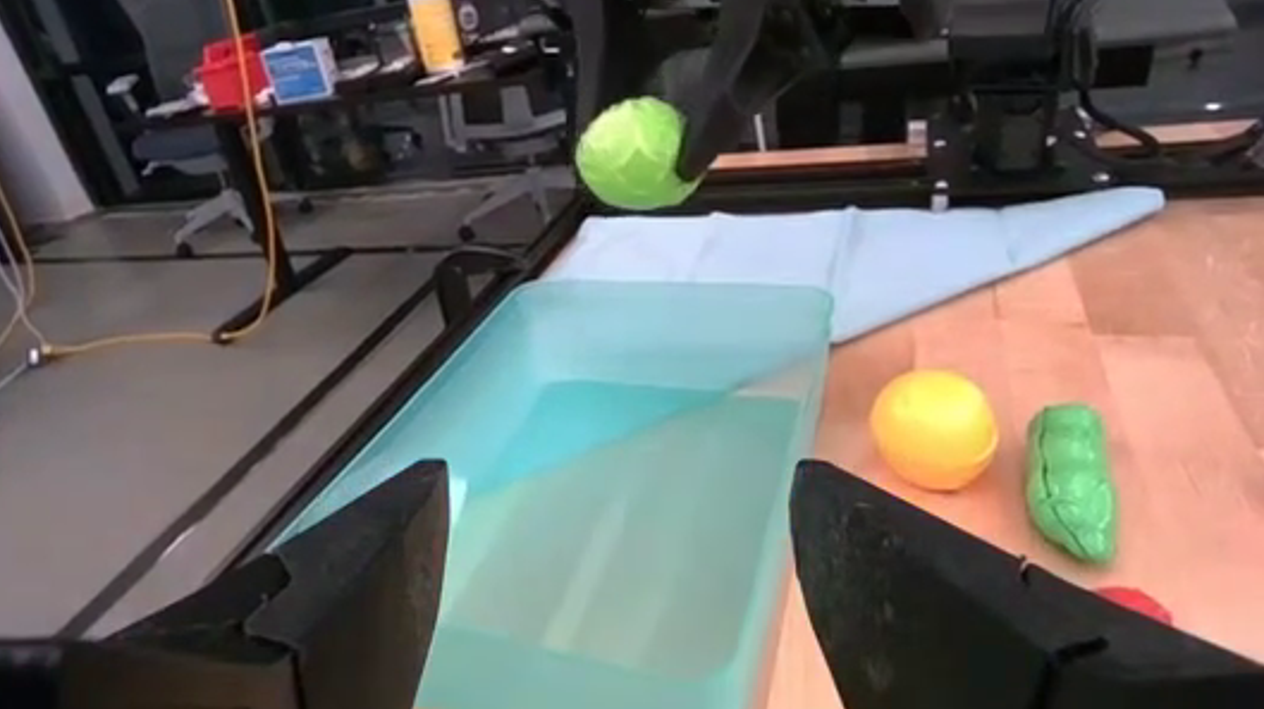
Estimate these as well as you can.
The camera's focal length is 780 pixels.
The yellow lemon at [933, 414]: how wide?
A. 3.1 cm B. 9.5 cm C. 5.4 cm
C.
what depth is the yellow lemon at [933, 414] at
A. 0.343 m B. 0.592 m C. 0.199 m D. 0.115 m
A.
